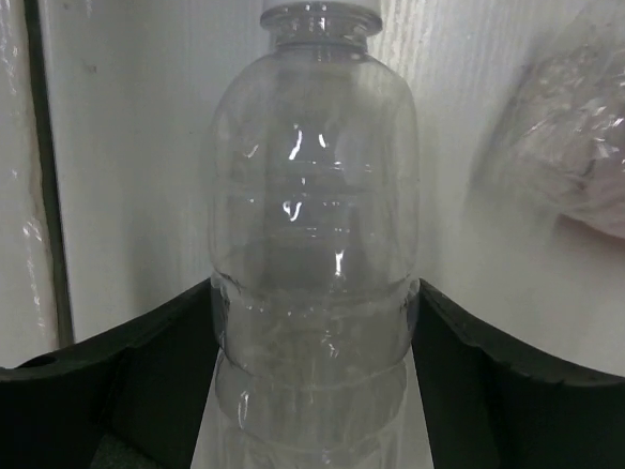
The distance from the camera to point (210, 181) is 15.8 centimeters.
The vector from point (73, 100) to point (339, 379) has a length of 13.7 centimeters.
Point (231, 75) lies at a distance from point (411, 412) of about 15.4 centimeters.
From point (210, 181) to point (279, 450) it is 9.9 centimeters.
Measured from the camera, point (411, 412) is 18.0 centimeters away.
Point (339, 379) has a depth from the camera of 14.0 centimeters.
